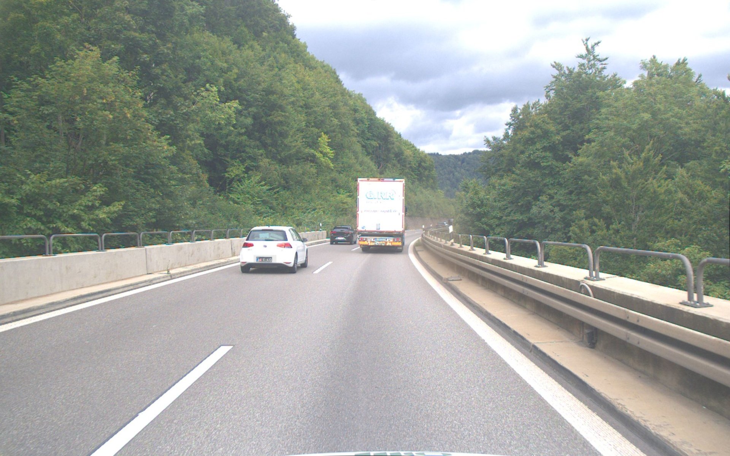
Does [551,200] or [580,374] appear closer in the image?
[580,374]

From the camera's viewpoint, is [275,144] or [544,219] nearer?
[544,219]

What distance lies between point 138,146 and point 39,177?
3343 mm

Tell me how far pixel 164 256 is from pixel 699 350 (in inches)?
631

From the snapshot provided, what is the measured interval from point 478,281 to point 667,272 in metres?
7.73

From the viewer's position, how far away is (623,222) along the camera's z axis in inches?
1008

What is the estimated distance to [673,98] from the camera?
37227 mm

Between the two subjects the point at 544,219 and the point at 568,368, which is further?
the point at 544,219

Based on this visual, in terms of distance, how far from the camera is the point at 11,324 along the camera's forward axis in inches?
361

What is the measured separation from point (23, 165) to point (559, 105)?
1825 inches

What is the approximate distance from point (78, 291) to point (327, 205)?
63971mm

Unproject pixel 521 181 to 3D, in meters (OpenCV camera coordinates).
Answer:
(13.76, -3.69, 55.98)

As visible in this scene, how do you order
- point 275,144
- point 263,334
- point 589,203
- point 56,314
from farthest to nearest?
1. point 275,144
2. point 589,203
3. point 56,314
4. point 263,334

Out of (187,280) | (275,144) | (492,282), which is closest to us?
(492,282)

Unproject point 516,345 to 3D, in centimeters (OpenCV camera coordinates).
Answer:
(188, 150, 793)

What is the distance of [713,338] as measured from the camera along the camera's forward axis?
4.47m

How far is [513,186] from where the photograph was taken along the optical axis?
5682 cm

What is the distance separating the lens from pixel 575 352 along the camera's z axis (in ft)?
22.7

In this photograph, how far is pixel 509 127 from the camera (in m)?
79.8

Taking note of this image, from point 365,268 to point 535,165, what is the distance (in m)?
36.3

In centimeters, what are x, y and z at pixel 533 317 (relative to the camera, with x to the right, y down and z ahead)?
(249, 137, 940)

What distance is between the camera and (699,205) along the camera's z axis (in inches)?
786

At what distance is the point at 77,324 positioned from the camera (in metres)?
9.22
